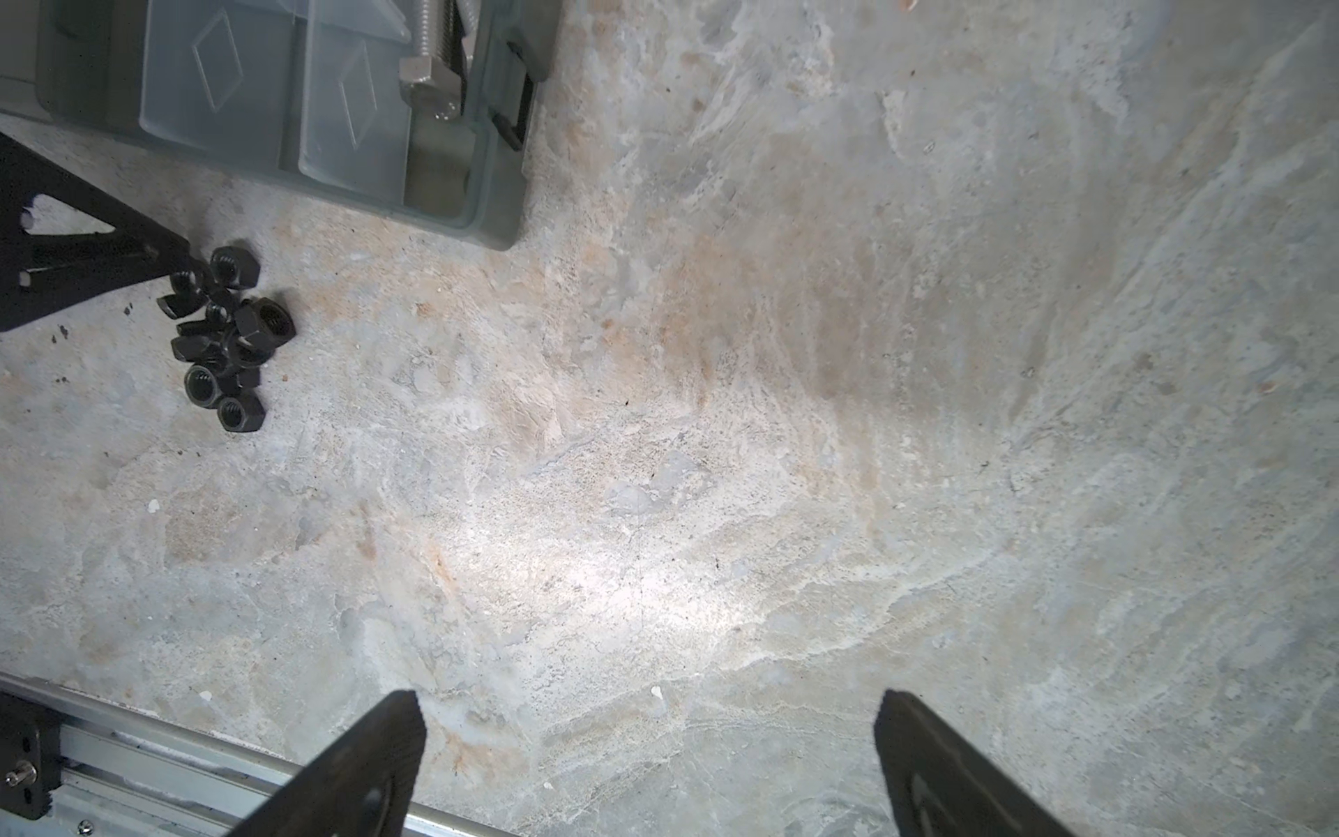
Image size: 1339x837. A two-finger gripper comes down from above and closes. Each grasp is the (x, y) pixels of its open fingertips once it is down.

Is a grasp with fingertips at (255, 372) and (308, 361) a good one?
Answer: No

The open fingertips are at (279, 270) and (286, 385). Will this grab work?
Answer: Yes

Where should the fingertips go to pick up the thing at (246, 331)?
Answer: [[248, 299], [304, 359]]

